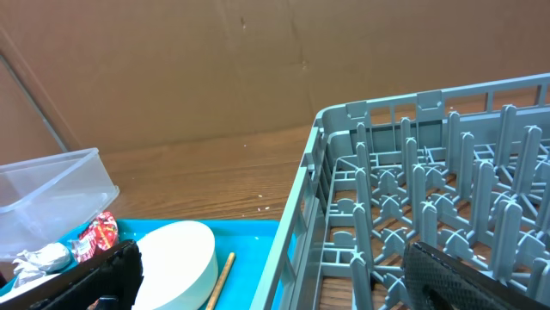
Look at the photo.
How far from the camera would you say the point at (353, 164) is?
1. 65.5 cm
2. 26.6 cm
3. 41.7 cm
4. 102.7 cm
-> 3
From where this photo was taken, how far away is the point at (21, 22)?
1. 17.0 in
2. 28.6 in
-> 2
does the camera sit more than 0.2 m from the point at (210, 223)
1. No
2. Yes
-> 2
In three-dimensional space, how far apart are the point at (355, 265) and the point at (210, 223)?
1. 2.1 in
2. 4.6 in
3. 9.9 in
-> 3
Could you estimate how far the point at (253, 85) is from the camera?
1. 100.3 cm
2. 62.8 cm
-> 2
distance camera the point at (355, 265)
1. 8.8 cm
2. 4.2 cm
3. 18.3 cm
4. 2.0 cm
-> 3
